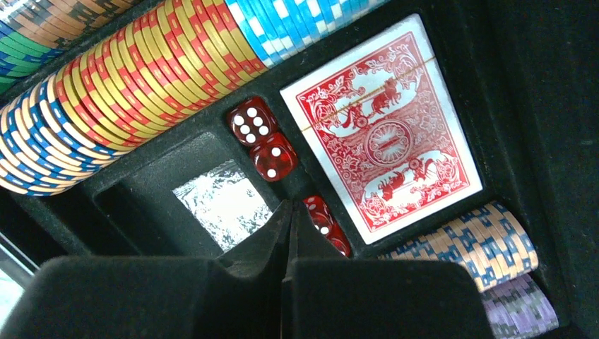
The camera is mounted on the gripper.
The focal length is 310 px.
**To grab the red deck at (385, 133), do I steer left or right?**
right

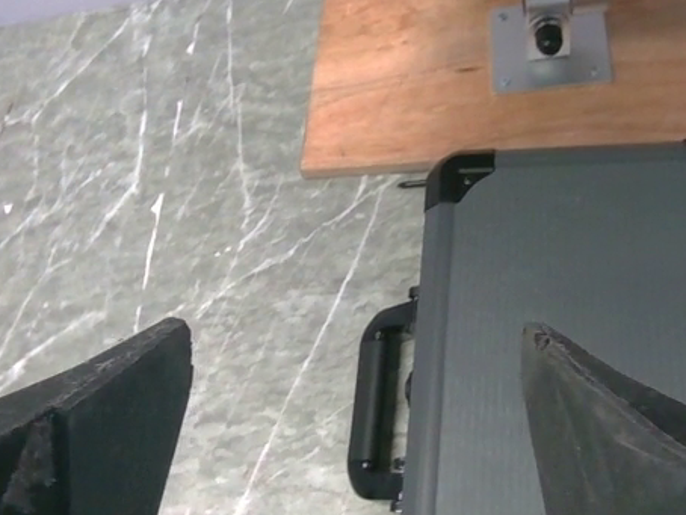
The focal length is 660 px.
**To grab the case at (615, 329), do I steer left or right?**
right

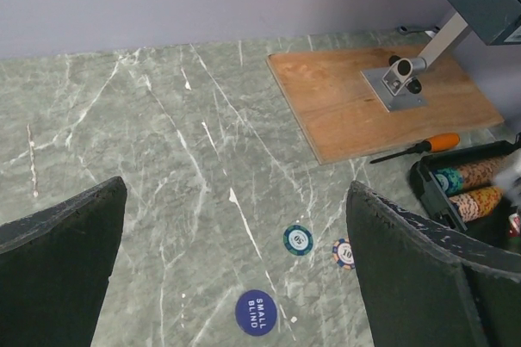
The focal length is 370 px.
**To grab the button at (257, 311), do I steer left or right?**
right

